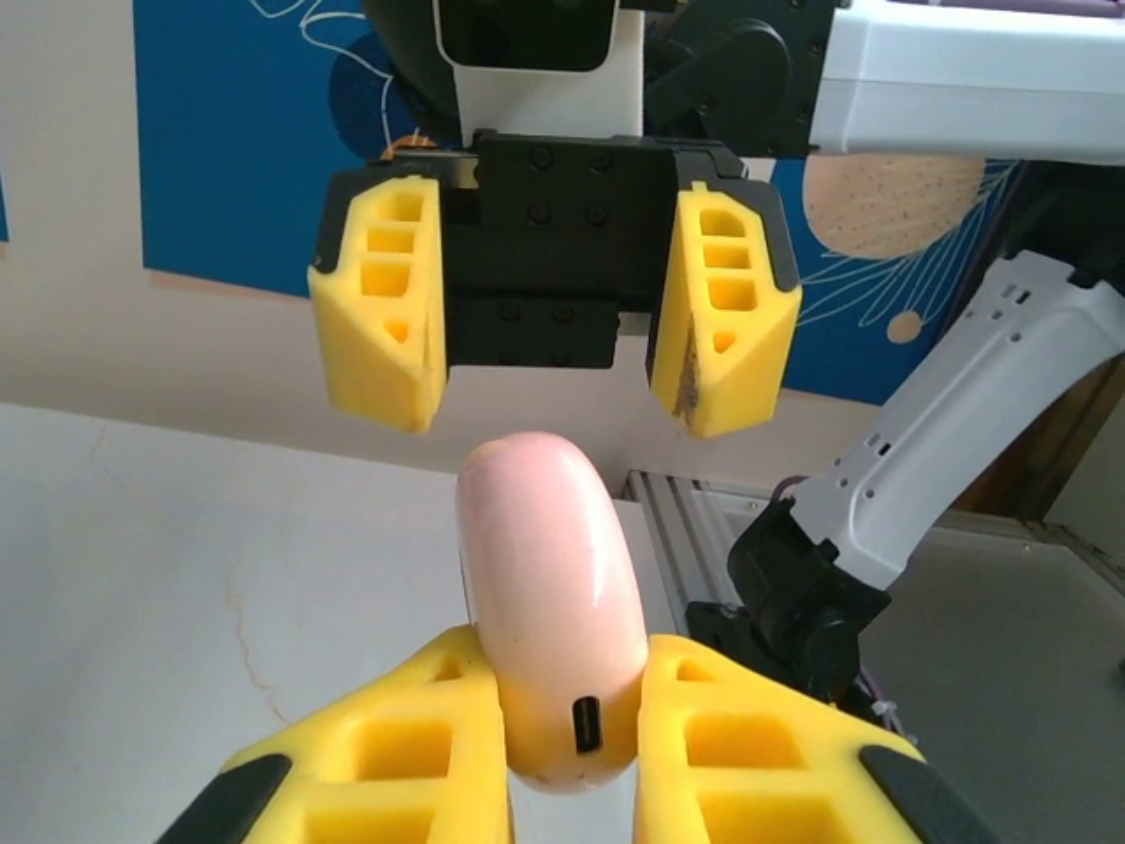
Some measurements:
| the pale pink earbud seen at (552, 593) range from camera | 0.08 m |
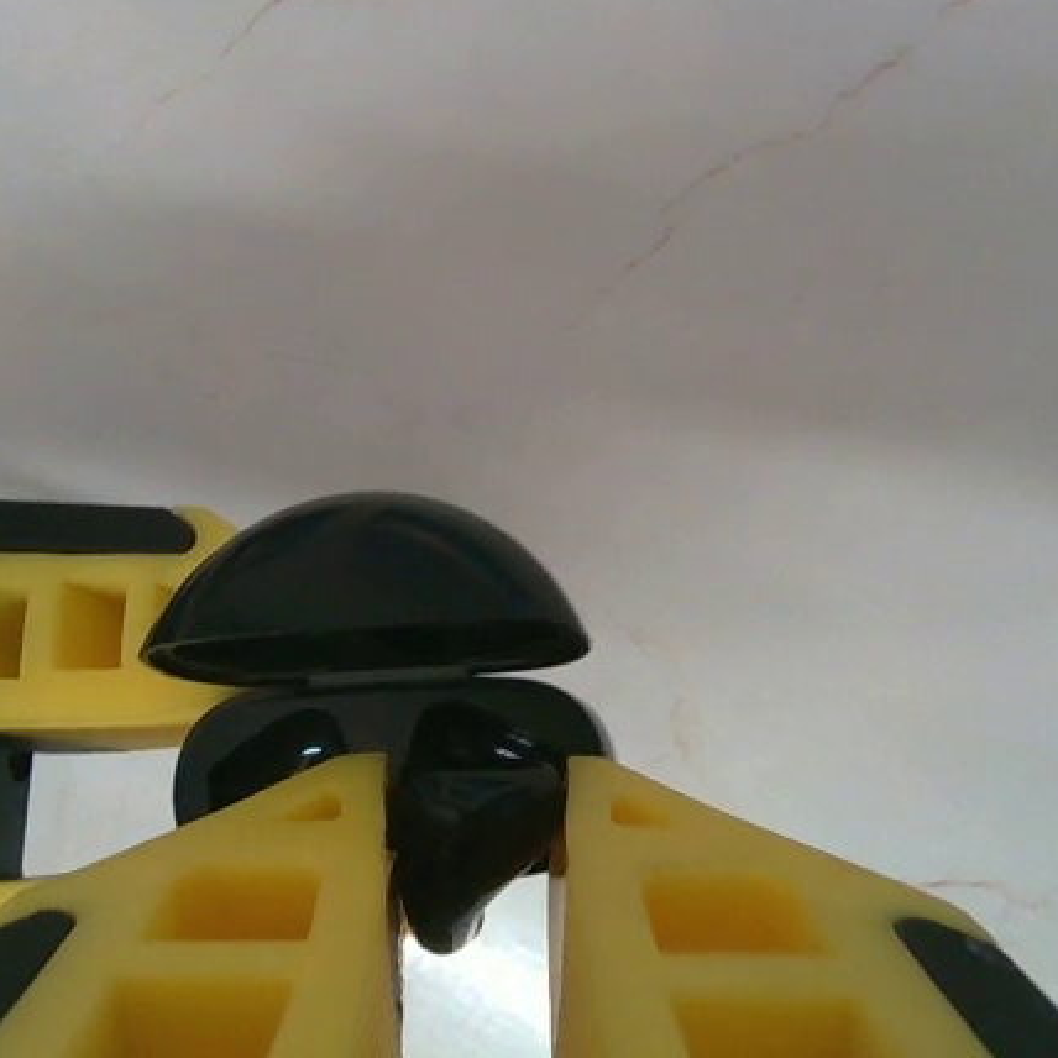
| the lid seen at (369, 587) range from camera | 0.09 m |
